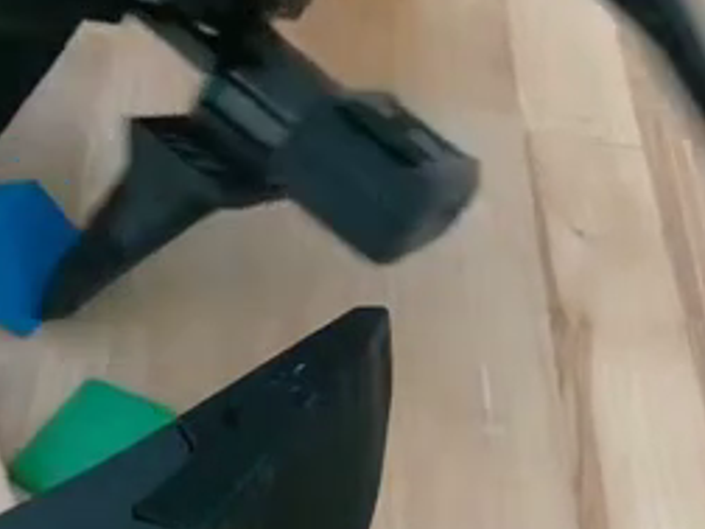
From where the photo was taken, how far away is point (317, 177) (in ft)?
0.615

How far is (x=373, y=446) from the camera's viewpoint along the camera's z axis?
0.099 meters

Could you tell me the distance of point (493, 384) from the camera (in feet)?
0.848

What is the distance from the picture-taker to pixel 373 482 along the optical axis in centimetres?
10.0

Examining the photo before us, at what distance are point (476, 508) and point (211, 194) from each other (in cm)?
10.7

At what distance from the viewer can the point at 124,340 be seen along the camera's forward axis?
24.9cm

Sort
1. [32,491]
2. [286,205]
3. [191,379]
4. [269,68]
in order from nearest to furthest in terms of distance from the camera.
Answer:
[269,68] → [32,491] → [191,379] → [286,205]

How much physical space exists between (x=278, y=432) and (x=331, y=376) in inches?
0.49

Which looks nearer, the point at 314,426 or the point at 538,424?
the point at 314,426

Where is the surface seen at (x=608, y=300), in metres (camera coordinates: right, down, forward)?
(0.081, 0.012, 0.281)

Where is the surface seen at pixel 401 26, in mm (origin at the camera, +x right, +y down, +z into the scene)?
(18, -87, 331)

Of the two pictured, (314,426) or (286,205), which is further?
(286,205)

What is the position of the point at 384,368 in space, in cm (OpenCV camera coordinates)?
(0.4, 1.1, 10.2)

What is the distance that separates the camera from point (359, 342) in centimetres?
9.6

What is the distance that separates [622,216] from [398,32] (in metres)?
0.106

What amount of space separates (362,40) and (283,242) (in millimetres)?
92

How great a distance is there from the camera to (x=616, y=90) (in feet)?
1.094

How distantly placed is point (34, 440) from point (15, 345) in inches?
1.06

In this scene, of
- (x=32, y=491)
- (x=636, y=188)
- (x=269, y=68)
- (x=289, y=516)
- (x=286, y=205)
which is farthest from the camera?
(x=636, y=188)

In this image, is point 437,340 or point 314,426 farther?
point 437,340

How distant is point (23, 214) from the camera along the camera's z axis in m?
0.245

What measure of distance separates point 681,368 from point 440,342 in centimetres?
7.7

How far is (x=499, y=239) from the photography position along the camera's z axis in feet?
0.940
